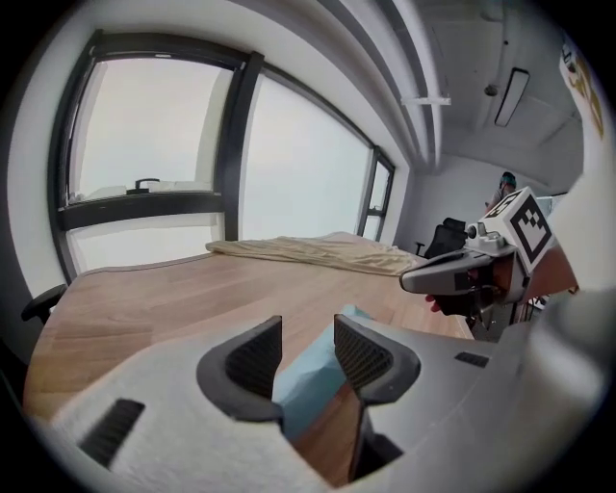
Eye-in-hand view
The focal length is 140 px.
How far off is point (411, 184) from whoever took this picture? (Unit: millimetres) 2437 millimetres
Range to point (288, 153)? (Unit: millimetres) 927 millimetres
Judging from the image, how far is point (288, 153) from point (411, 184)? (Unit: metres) 2.759 metres
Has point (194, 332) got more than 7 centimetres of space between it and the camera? yes
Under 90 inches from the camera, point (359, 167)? yes
